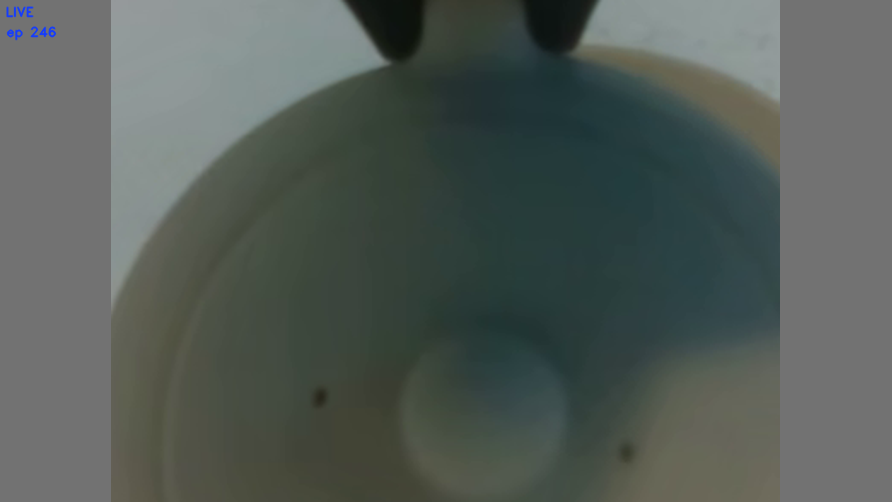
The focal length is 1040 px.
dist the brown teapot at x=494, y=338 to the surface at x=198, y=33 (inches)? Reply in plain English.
approx 3.4 in

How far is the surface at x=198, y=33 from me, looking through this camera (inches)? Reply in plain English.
Somewhere near 8.0 in.

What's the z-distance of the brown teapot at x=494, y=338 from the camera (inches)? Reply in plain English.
It's roughly 6.4 in from the lens.

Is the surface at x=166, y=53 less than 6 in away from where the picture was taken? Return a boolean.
False

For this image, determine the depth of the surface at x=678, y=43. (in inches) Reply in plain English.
The depth is 7.3 in.

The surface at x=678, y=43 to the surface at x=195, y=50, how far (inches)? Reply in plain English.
3.6 in or so.

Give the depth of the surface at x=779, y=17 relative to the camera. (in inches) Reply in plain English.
Roughly 7.3 in.

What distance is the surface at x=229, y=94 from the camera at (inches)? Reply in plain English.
That's 7.8 in.

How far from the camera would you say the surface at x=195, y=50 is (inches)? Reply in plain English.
Its depth is about 8.0 in.

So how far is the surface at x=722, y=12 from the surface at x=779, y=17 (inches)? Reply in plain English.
About 0.4 in, straight-line.

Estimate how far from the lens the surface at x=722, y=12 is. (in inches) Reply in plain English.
That's 7.4 in.

